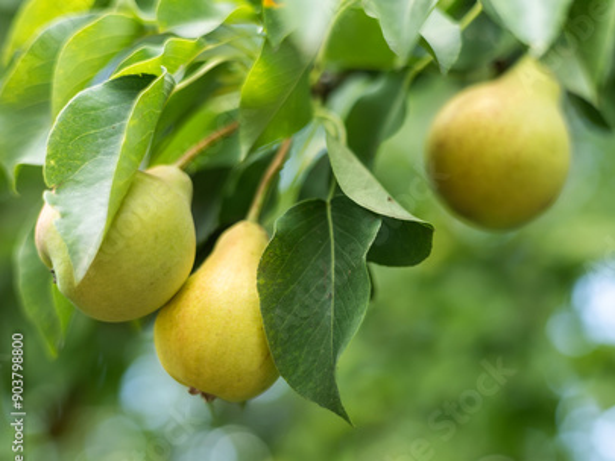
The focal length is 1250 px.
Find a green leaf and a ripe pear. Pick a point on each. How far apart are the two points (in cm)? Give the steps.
Green leaf: pixel (316, 293), depth ≈ 56.8 cm
Ripe pear: pixel (219, 322), depth ≈ 56.9 cm
Offset in the image plane ≈ 4.6 cm
Depth offset = 56.9 - 56.8 = 0.1 cm
Total distance = √(offset in the image plane² + depth offset²) = √(4.6² + 0.1²) = 4.6 cm
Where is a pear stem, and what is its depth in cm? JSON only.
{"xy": [268, 181], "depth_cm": 65.5}
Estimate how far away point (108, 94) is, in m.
0.559
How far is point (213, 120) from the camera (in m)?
0.708
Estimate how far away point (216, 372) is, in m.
0.573
